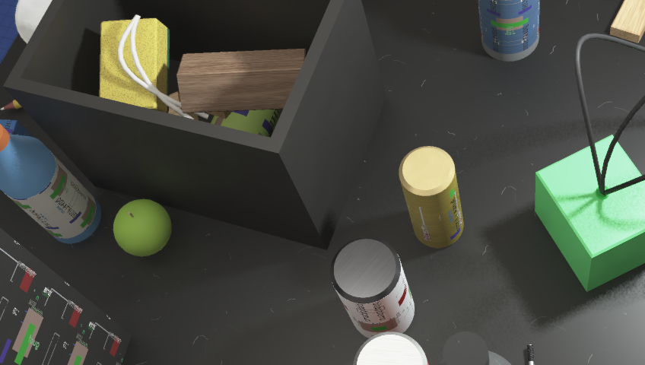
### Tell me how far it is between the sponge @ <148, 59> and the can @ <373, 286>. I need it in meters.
0.336

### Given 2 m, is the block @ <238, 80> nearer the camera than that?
yes

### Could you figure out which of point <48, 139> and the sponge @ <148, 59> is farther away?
point <48, 139>

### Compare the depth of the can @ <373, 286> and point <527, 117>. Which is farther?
point <527, 117>

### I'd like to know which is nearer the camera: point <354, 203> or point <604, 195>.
point <604, 195>

